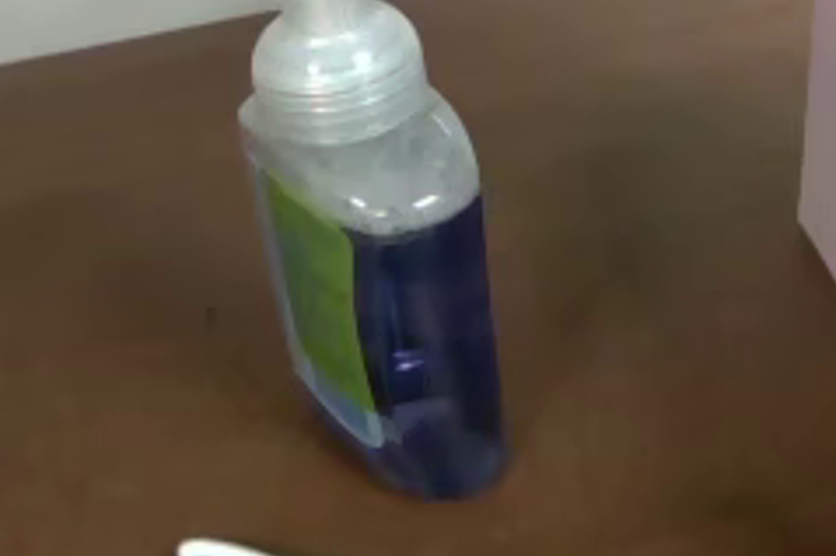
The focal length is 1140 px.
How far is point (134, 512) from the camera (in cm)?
33.5
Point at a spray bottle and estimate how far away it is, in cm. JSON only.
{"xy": [355, 134], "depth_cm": 25.6}
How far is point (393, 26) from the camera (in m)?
0.261
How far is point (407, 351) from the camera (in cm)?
28.4
